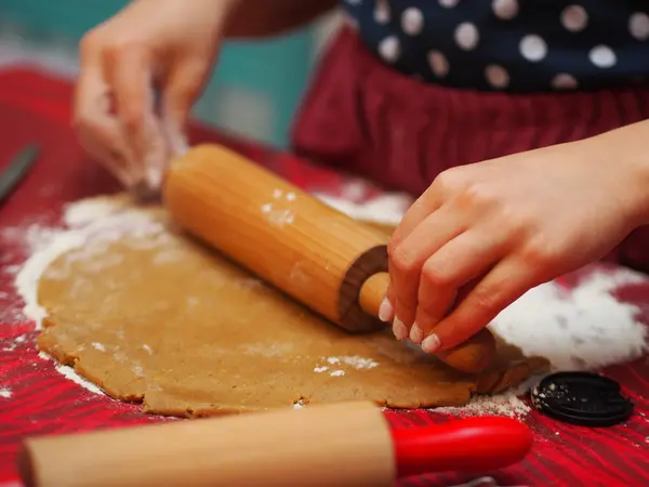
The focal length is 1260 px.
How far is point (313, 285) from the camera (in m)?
0.713
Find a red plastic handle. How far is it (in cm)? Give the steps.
Location: (461, 446)
Edge pixels: (395, 452), (531, 438)
Apparent size = √((531 − 395)² + (452 − 438)²) = 137 px
Real size ≈ 6.0 cm
Depth = focal length × real size / apparent size = 1260 × 6.0 / 137 = 55.2 cm
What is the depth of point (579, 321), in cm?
74.5
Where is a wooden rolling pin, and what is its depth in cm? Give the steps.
Location: (293, 242)
Edge pixels: (173, 165), (488, 363)
Apparent size = √((488 − 173)² + (363 − 165)²) = 372 px
Real size ≈ 22.0 cm
Depth = focal length × real size / apparent size = 1260 × 22.0 / 372 = 74.5 cm
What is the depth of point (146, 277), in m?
0.767
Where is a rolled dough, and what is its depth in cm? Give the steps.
Location: (224, 333)
Edge pixels: (38, 290), (540, 368)
Apparent size = √((540 − 38)² + (368 − 290)²) = 508 px
Real size ≈ 28.1 cm
Depth = focal length × real size / apparent size = 1260 × 28.1 / 508 = 69.7 cm
